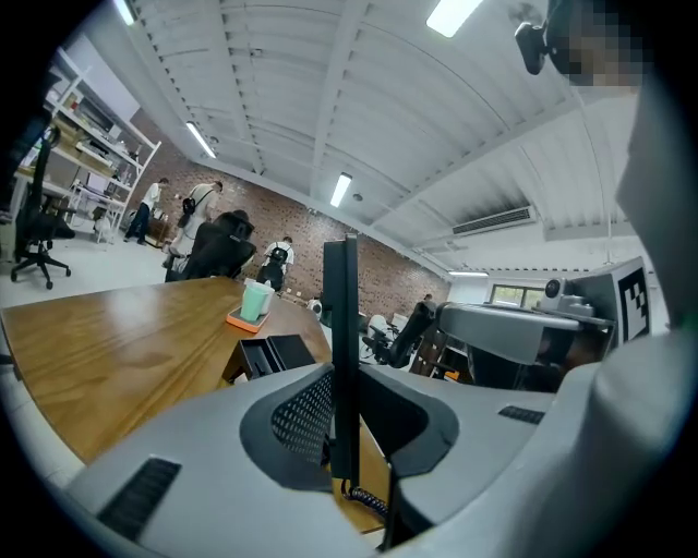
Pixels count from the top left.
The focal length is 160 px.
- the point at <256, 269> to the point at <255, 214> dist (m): 1.49
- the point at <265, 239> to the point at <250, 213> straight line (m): 0.86
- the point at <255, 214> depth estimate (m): 3.87
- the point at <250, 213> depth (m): 3.82
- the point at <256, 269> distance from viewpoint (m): 3.84
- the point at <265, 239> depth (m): 3.93
